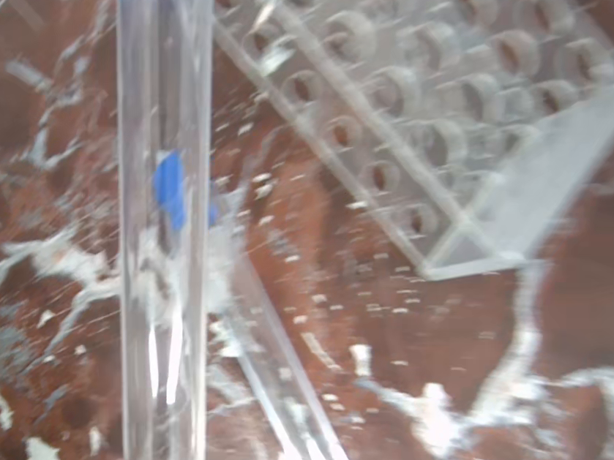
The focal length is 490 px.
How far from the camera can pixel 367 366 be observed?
0.576 feet

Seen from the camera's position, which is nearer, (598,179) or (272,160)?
(272,160)

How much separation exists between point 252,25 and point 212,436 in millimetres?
128

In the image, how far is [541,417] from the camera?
203 millimetres

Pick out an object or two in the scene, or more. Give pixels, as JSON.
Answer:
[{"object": "blue-capped test tube", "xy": [162, 241]}, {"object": "clear rack", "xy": [431, 74]}]

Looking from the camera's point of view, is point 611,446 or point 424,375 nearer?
point 424,375

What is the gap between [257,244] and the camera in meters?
0.17

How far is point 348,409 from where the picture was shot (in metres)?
0.17

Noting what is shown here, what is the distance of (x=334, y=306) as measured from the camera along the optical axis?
17.4 cm

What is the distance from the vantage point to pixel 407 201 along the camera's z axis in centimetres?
19.0

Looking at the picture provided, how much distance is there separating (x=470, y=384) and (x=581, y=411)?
0.155 ft

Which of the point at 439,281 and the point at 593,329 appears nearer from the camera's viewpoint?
the point at 439,281

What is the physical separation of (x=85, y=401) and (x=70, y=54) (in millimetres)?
102

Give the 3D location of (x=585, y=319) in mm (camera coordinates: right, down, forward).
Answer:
(99, 34, 219)

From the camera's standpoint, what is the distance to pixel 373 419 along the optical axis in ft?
0.57

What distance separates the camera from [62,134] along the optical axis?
0.470ft

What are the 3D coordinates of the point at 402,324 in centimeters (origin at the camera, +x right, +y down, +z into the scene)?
(3.1, 3.2, 18.5)

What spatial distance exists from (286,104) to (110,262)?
0.08 metres
